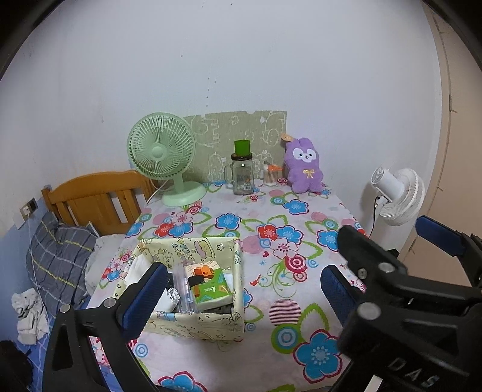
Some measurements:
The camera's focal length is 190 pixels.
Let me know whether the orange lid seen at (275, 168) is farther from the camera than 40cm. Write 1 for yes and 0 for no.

1

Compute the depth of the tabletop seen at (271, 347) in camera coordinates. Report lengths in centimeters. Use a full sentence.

In camera coordinates, the tabletop seen at (271, 347) has a depth of 23.2cm.

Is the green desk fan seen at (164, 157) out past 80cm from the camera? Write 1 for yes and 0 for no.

0

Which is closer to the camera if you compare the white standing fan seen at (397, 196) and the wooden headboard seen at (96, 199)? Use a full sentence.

Of the two, the white standing fan seen at (397, 196) and the wooden headboard seen at (96, 199), the one nearest the camera is the white standing fan.

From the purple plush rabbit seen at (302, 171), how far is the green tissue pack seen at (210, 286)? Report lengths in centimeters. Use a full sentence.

The straight-line distance between the purple plush rabbit seen at (302, 171) and the green tissue pack seen at (210, 286) is 52.0cm.

